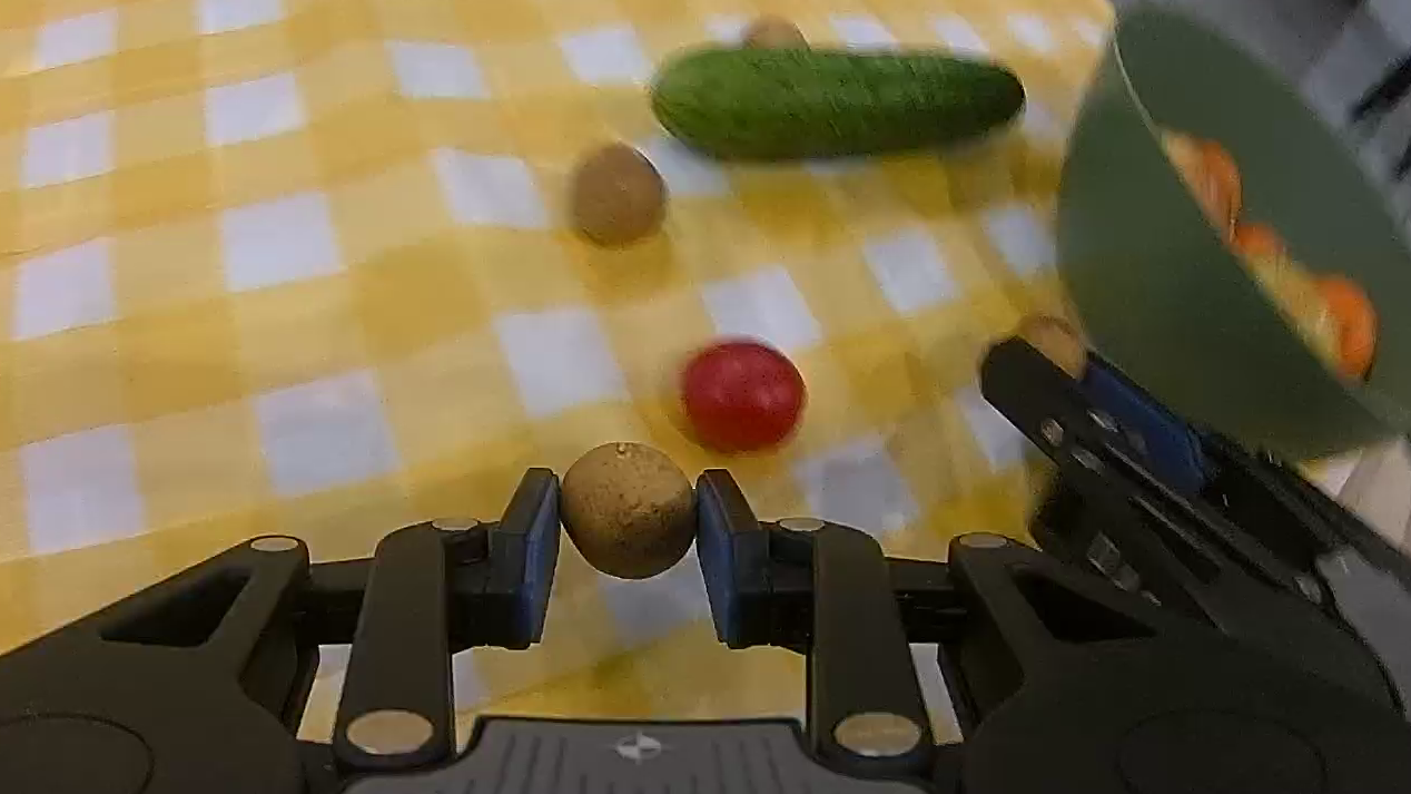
Am I right that the red tomato at [742, 392] is wider than 0.8in? (Y/N)

Y

Of the two, the small round brown fruit at [629, 522] and the red tomato at [742, 392], which is closest to the camera? Tell me briefly.

Should be the small round brown fruit.

Find the real distance, not the image one, between the red tomato at [742, 392] and the small round brown fruit at [629, 522]. I need it in inches. Tell me briefly.

2.8in

